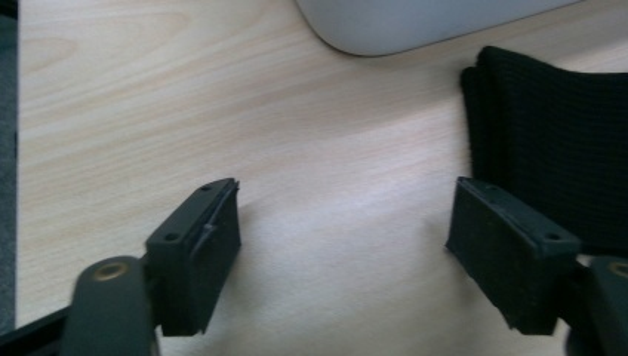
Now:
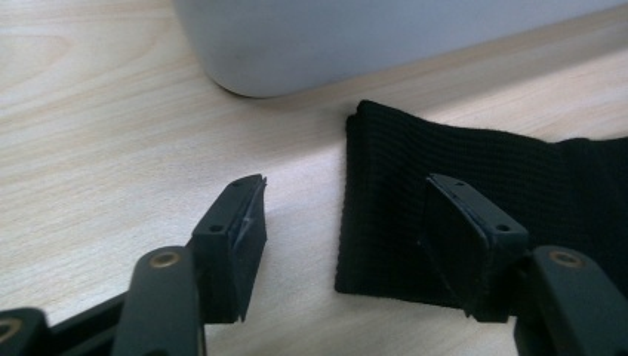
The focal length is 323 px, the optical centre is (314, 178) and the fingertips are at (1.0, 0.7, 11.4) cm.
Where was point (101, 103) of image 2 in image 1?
[220, 66]
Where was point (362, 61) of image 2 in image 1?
[479, 11]
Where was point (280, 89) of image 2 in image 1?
[395, 43]
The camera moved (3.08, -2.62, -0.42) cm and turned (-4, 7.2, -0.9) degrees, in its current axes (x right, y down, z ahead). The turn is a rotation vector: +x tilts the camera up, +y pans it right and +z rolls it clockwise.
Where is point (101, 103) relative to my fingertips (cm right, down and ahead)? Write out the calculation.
In image 1: (220, 66)
Lens distortion: small
With the camera's turn undone = (220, 66) rotated by (4, -7.2, 0.9) degrees = (173, 32)
Parallax in x = 173 - 101 = 72 px
Pixels from centre = 173 - 314 = -141 px
Depth = (focal length * move right - pixels from centre * move ahead) / parallax = (323 * 3.08 - (-141) * (-0.42)) / 72 = (994.84 - 59.22) / 72 = 935.62 / 72 = 13.0 cm
Right of the camera: about -8.7 cm
Down from the camera: about -3.1 cm
From the fingertips = (right, down, depth) - fingertips = (-8.7, -3.1, 13.0) - (1.0, 0.7, 11.4) = (-9.7, -3.8, 1.6) cm
Between the fingers? no
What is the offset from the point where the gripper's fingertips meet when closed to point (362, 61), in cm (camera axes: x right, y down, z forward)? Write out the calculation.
In image 1: (479, 11)
Lens distortion: small
With the camera's turn undone = (479, 11) rotated by (4, -7.2, 0.9) degrees = (438, -6)
Parallax in x = 438 - 362 = 76 px
Pixels from centre = 438 - 314 = 124 px
Depth = (focal length * move right - pixels from centre * move ahead) / parallax = (323 * 3.08 - 124 * (-0.42)) / 76 = (994.84 - (-52.08)) / 76 = 1046.92 / 76 = 13.8 cm
Right of the camera = (x - centre x) * depth / focal length = (362 - 314) * 13.8 / 323 = 2.1 cm
Down from the camera = (y - centre y) * depth / focal length = (61 - 178) * 13.8 / 323 = -5.0 cm
From the fingertips = (right, down, depth) - fingertips = (2.1, -5.0, 13.8) - (1.0, 0.7, 11.4) = (1.1, -5.7, 2.4) cm
Between the fingers? no
